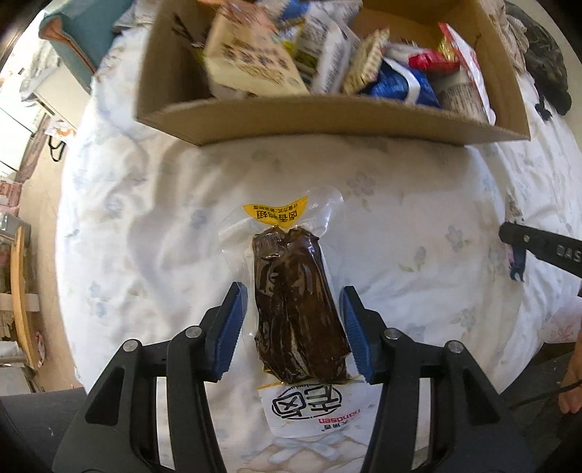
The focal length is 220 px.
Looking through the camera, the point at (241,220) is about 4.7 in away.
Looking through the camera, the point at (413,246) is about 6.1 in away.
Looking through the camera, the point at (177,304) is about 5.6 in away.
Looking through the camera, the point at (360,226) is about 6.3 in away.
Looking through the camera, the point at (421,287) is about 5.8 in away.
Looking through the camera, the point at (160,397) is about 4.7 in away.
